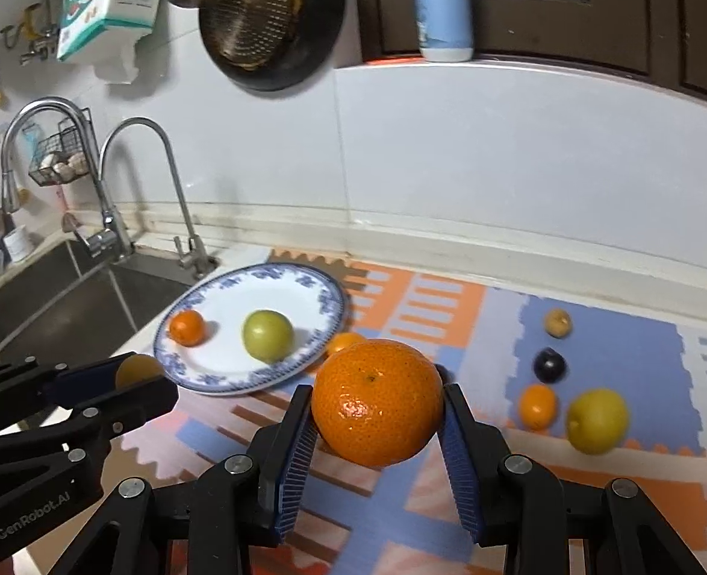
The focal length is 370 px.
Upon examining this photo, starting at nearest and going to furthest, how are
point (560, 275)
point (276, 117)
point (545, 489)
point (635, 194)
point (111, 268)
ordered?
point (545, 489) < point (635, 194) < point (560, 275) < point (276, 117) < point (111, 268)

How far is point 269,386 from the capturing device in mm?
319

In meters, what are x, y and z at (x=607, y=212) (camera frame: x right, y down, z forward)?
(0.273, -0.083, 0.329)

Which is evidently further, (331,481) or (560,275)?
(560,275)

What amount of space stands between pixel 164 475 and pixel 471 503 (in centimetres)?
26.7

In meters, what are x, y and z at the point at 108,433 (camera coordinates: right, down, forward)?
(-0.100, 0.058, 0.118)

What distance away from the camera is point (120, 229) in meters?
0.63

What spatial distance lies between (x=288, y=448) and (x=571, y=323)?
0.35m

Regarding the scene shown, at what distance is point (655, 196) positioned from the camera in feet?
0.95

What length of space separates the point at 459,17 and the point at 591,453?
1.376 feet

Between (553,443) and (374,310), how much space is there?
0.744 ft

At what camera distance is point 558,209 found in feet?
1.17

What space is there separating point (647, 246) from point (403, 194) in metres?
0.30

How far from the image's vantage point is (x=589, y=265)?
356 mm

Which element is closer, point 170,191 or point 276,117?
point 276,117

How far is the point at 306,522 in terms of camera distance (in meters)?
0.21

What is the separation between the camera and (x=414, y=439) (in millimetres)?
98

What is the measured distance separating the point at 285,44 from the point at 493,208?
0.30 m

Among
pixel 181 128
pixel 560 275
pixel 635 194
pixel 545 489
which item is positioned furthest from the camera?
pixel 181 128

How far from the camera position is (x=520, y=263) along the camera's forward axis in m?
0.40

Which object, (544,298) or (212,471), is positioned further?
(544,298)

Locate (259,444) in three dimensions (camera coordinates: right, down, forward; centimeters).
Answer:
(-2.5, 4.1, 9.0)

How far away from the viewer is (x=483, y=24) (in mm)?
335
